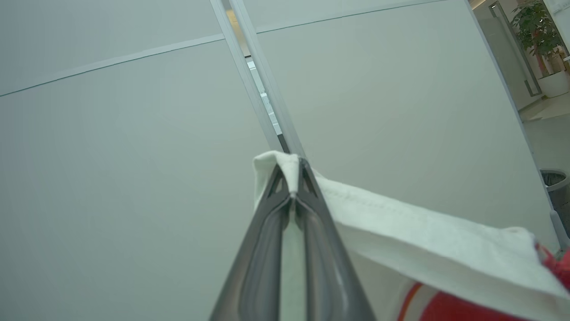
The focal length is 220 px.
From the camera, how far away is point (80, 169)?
1.548 ft

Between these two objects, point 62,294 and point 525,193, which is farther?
point 525,193

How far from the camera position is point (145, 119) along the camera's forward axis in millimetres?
521

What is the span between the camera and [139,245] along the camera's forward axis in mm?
476

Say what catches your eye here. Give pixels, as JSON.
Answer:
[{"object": "potted plant", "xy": [541, 40]}, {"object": "dark bin", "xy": [554, 183]}]

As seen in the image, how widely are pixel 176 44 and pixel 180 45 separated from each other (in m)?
0.011

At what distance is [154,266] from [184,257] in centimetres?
6.6

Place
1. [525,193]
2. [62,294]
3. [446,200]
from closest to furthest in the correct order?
[62,294] → [446,200] → [525,193]

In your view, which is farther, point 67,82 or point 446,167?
point 446,167

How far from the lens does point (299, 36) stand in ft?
2.146

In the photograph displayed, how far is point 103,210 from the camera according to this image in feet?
1.542

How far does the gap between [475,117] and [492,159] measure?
0.166m

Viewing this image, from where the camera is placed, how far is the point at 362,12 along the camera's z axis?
720 mm

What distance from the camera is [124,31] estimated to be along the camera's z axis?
54.0 cm

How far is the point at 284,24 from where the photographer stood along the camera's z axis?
648 mm

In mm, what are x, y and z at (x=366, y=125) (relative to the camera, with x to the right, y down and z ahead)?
(248, -86, 659)

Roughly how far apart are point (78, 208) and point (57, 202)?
0.150 ft

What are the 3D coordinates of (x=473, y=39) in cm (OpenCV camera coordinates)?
(74.1, -45.0, 81.5)
